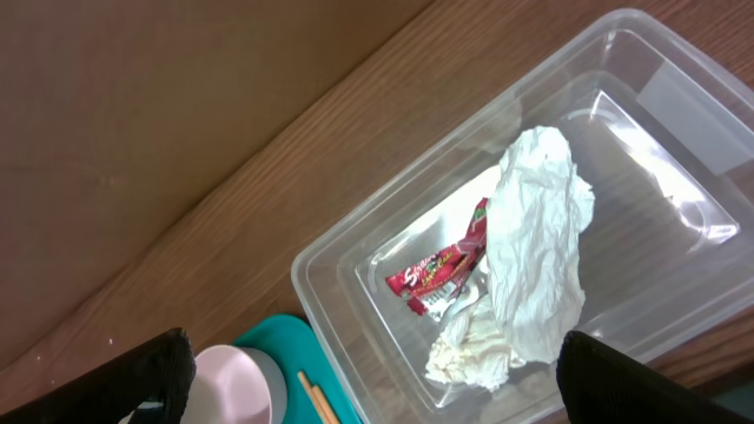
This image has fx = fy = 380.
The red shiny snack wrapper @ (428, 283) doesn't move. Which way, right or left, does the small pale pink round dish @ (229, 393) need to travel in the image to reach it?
right
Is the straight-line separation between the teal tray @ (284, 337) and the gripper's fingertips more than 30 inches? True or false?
false
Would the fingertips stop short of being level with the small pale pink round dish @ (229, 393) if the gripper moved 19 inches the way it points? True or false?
false
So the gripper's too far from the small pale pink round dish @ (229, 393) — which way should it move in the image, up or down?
down
